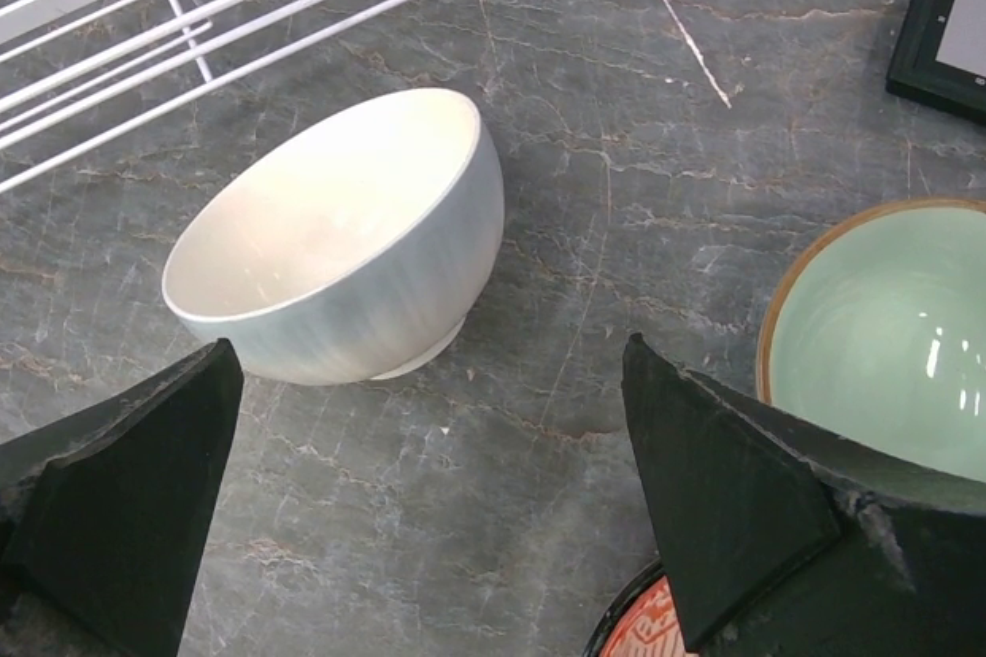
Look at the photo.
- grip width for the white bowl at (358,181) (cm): 10.0
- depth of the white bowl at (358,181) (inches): 9.6
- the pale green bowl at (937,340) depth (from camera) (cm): 23.0
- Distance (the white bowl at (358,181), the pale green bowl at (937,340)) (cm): 20.6
